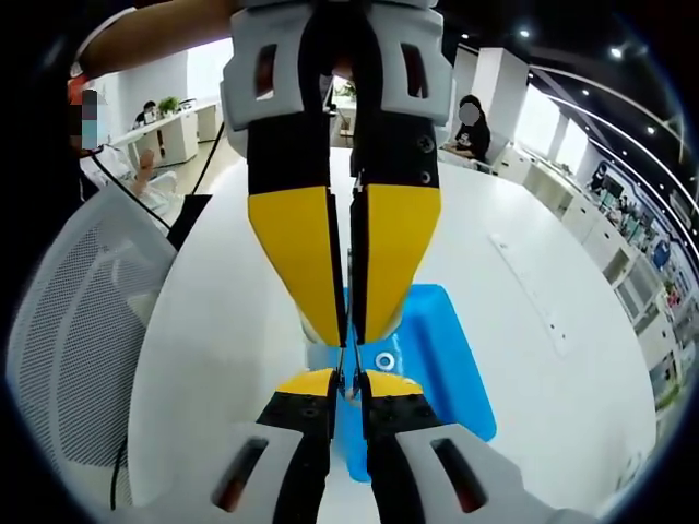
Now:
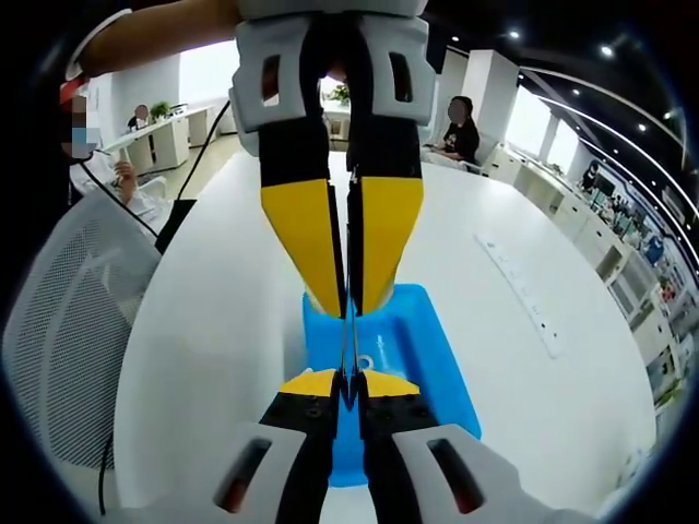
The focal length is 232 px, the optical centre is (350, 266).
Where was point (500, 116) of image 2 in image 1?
[510, 114]
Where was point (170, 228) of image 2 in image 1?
[184, 225]
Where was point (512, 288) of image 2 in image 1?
[524, 290]
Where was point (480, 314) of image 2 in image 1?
[494, 315]
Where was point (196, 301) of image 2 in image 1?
[214, 299]
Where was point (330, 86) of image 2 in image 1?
[341, 82]
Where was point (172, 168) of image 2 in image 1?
[181, 163]
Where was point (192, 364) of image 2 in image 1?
[212, 362]
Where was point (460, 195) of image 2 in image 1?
[473, 195]
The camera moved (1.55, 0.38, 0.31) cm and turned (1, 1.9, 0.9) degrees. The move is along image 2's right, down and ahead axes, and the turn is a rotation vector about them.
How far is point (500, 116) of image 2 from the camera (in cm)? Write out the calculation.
Match in image 1: (510, 114)
Lens distortion: too large to triangulate
Depth ≈ 283.5 cm
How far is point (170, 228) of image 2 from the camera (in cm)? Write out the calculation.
Match in image 1: (184, 225)
Lens distortion: too large to triangulate
Depth ≈ 63.7 cm
